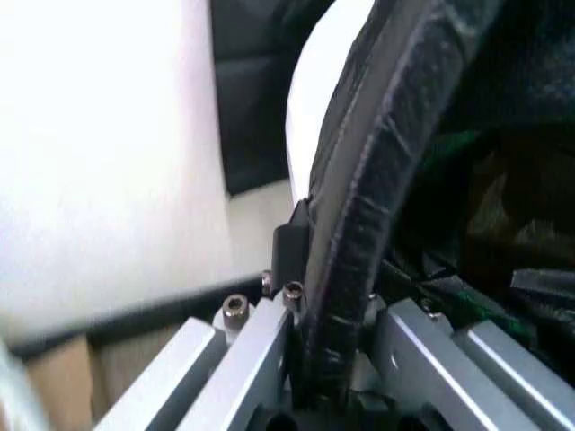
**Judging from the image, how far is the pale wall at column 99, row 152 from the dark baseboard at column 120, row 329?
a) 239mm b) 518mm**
a) 239mm

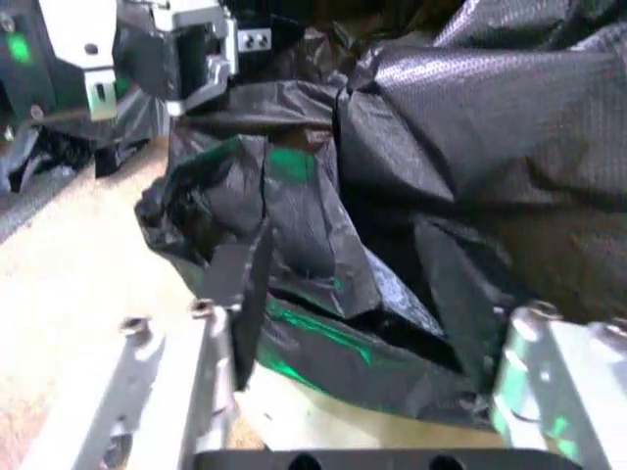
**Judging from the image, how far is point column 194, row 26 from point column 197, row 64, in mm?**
14mm

